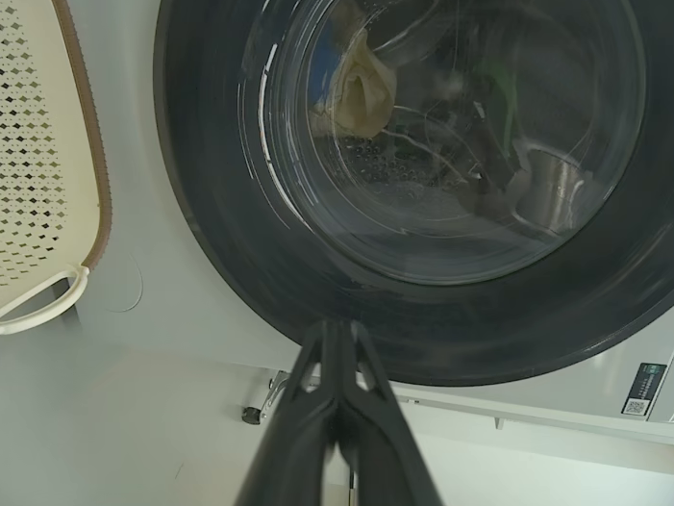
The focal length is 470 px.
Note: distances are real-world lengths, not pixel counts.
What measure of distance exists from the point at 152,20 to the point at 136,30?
0.018 m

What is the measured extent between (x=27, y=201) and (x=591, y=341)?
524 mm

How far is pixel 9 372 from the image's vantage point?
1.833 feet

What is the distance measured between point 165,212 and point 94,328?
0.199 m

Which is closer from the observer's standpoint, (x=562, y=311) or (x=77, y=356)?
(x=562, y=311)

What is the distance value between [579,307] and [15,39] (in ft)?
1.744

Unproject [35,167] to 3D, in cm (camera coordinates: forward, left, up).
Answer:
(43.7, 28.5, 8.0)

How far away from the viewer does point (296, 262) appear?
17.53 inches

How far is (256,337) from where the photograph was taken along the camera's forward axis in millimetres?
524

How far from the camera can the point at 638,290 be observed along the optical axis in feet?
1.215

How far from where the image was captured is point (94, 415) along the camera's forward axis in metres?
0.731

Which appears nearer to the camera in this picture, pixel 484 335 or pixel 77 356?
pixel 484 335

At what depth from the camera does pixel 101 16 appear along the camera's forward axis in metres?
0.406

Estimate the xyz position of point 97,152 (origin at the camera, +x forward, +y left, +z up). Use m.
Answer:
(0.432, 0.222, 0.093)

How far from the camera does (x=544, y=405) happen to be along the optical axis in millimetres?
486

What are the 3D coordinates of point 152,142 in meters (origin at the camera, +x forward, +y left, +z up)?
(0.447, 0.176, 0.105)

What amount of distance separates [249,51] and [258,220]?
0.146 metres

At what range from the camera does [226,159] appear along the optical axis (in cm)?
41.9

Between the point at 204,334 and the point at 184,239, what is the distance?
119mm

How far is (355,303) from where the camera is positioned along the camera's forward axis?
1.464ft
